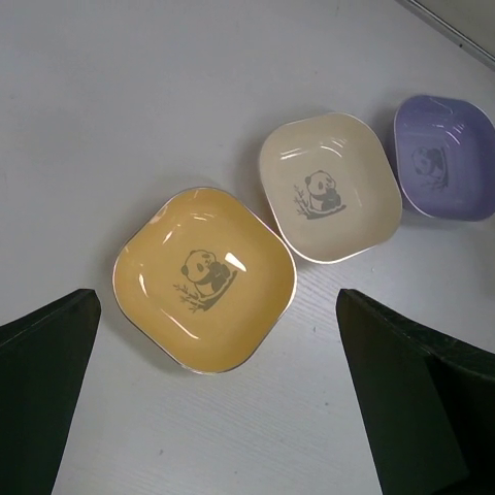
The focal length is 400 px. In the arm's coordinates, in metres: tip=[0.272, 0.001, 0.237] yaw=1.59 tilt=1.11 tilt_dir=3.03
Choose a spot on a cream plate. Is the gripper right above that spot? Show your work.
Cream plate: pixel (328, 180)
Going straight down, the gripper lands at: (160, 320)
Offset right in the picture ~ 0.169 m
Offset up in the picture ~ 0.145 m
Picture right, in the arm's axes = (cos(yaw), sin(yaw)) = (cos(1.59), sin(1.59)) = (-0.019, 1.000)
Picture up, in the arm's axes = (-sin(yaw), cos(yaw)) = (-1.000, -0.019)
Move = offset right * picture right + offset up * picture up = 0.169 * (-0.019, 1.000) + 0.145 * (-1.000, -0.019) = (-0.148, 0.166) m
Target = tip + move = (0.272, 0.001) + (-0.148, 0.166) = (0.124, 0.167) m
Length of the move = sqrt((-0.148)**2 + 0.166**2) = 0.222 m
Lined up (within 0.02 m)? 0.222 >= 0.02, so no
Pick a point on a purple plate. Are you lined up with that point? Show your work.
Purple plate: pixel (446, 157)
Going straight down, the gripper lands at: (160, 320)
Offset right in the picture ~ 0.326 m
Offset up in the picture ~ 0.191 m
Picture right, in the arm's axes = (cos(yaw), sin(yaw)) = (cos(1.59), sin(1.59)) = (-0.019, 1.000)
Picture up, in the arm's axes = (-sin(yaw), cos(yaw)) = (-1.000, -0.019)
Move = offset right * picture right + offset up * picture up = 0.326 * (-0.019, 1.000) + 0.191 * (-1.000, -0.019) = (-0.197, 0.322) m
Target = tip + move = (0.272, 0.001) + (-0.197, 0.322) = (0.075, 0.323) m
Length of the move = sqrt((-0.197)**2 + 0.322**2) = 0.377 m
Lined up (within 0.02 m)? 0.377 >= 0.02, so no
